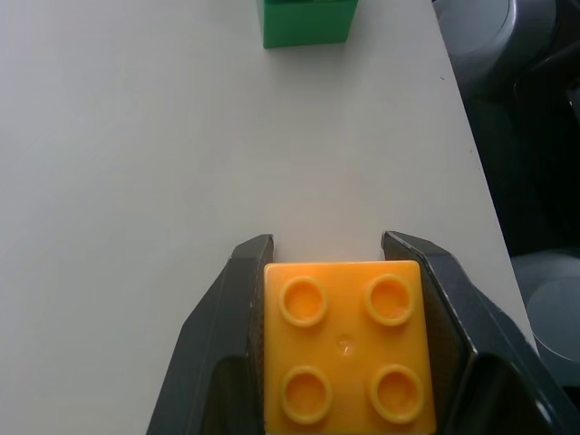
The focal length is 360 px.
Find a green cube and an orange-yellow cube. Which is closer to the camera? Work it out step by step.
Green cube: pixel (291, 22), depth ≈ 11.6 cm
Orange-yellow cube: pixel (347, 371), depth ≈ 6.9 cm
Compare the depths: 6.9 < 11.6
Closer to the camera: orange-yellow cube
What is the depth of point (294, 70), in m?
0.127
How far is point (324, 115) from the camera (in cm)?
12.2
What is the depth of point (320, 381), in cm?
6.8
